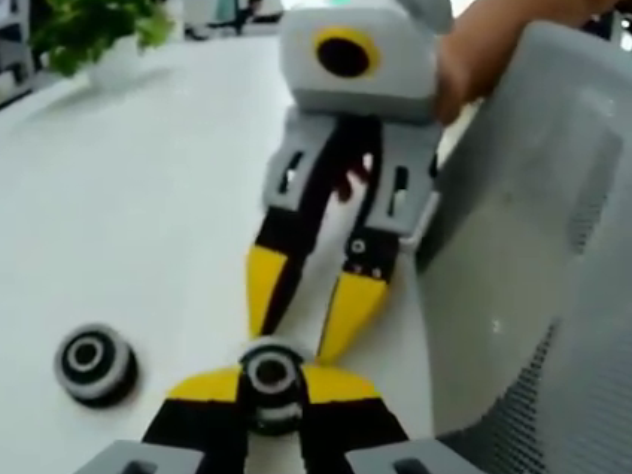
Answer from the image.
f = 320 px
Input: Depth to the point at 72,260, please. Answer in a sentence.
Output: The depth is 7.2 in.
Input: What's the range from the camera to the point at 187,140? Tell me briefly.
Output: Roughly 13.4 in from the viewpoint.
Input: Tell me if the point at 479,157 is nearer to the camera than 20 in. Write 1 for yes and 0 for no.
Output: 1
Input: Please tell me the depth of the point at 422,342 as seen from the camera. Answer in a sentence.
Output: Its depth is about 6.5 in.
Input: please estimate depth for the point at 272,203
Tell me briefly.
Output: 6.3 in.
